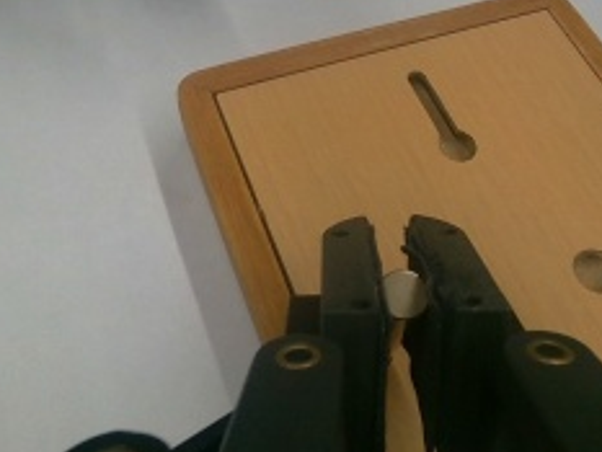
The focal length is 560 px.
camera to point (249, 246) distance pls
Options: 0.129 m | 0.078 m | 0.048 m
0.129 m
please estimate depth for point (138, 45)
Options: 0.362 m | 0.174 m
0.174 m
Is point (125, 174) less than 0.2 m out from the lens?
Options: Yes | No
Yes
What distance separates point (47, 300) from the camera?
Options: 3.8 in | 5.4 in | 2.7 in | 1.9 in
5.4 in
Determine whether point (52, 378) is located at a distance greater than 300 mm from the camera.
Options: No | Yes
No
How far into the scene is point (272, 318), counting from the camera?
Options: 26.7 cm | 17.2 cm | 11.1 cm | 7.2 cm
11.1 cm
